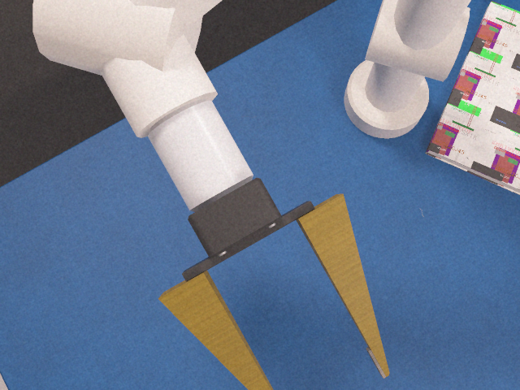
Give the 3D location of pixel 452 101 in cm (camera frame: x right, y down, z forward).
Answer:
(23.8, -11.5, 77.3)

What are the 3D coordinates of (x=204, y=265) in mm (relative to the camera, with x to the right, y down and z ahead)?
(-35, 44, 387)

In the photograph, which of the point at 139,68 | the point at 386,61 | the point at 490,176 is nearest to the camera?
the point at 139,68

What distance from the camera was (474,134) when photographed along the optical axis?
0.761 meters

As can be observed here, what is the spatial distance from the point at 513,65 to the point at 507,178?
0.153 metres

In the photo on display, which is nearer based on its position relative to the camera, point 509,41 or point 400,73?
point 400,73

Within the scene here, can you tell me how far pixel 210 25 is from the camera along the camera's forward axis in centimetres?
115.4

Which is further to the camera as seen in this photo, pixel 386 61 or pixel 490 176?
pixel 490 176

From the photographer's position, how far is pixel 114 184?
2.460ft

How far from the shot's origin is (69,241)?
0.729 metres

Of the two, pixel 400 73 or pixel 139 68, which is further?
pixel 400 73

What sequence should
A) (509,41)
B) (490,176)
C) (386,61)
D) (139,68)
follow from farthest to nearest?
(509,41)
(490,176)
(386,61)
(139,68)

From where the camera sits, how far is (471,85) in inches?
30.71

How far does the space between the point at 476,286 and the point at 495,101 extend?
0.763 feet

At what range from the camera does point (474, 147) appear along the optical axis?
0.756m

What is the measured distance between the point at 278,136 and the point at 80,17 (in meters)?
0.430

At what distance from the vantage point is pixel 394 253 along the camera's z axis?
28.75 inches

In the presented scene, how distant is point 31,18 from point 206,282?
64.0cm

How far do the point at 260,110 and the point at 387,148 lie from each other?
0.165 metres

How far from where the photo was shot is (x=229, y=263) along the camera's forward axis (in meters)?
0.724

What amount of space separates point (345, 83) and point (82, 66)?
46.4 cm

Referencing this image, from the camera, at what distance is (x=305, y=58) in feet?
2.636

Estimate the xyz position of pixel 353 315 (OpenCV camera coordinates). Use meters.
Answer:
(0.058, 0.076, 0.391)
